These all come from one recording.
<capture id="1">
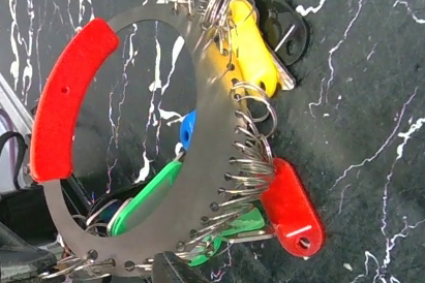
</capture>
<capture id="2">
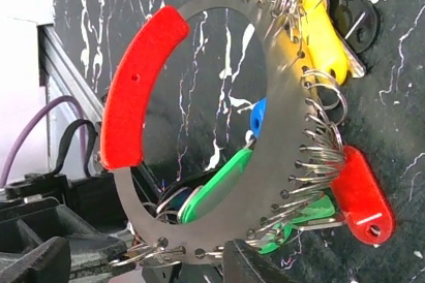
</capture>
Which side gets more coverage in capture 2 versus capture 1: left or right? Left.
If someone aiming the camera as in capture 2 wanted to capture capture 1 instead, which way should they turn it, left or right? Right.
